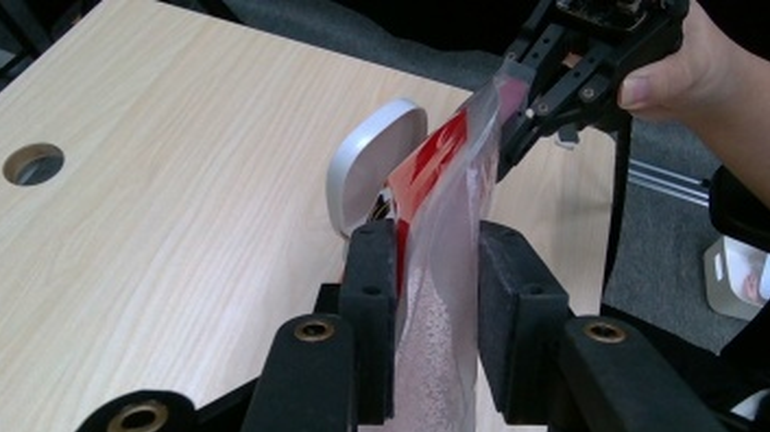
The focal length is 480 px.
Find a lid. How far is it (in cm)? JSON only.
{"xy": [389, 136], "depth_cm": 25.5}
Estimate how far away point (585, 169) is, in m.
0.481
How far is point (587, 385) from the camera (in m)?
0.067
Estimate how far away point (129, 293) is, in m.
0.374
